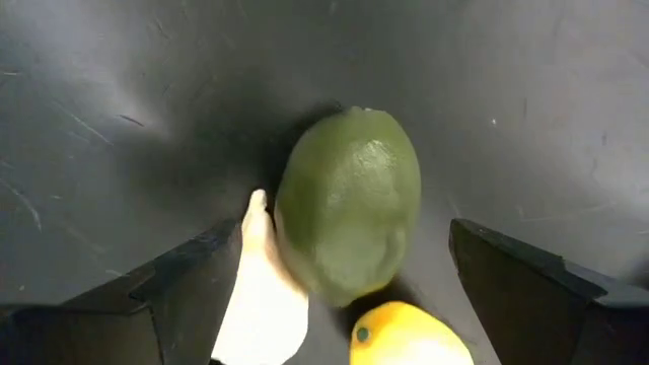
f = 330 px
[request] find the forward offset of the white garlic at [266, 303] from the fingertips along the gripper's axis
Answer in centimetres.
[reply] 1.8 cm along the approach axis.
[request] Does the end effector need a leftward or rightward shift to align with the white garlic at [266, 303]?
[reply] I'm going with left.
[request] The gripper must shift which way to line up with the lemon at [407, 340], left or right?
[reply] Right, I think.
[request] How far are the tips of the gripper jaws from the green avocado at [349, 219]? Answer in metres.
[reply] 0.012 m in a straight line.
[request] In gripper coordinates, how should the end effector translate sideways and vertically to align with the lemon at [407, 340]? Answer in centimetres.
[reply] It's 2.8 cm to the right and 6.6 cm down.
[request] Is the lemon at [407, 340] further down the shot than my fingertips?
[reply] Yes.
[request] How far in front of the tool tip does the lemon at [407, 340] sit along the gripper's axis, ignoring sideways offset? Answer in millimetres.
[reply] 20 mm or so.
